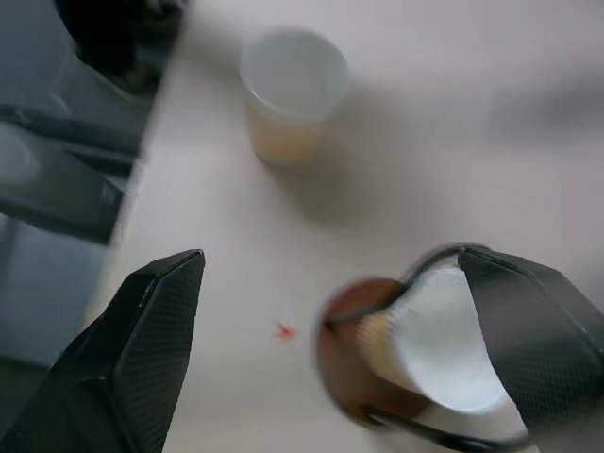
Comparing the point at 105,282 with the point at 140,347, the nearer to the camera is the point at 140,347.
Comparing the point at 266,118 with the point at 492,351, the nearer to the camera is the point at 492,351.
Comparing the point at 177,361 with the point at 366,339, the nearer to the camera is the point at 177,361.
The camera is separated from the point at 143,190 by 11.3 inches.
The actual distance between the point at 177,361 and the point at 366,339 is close to 7.8 inches.
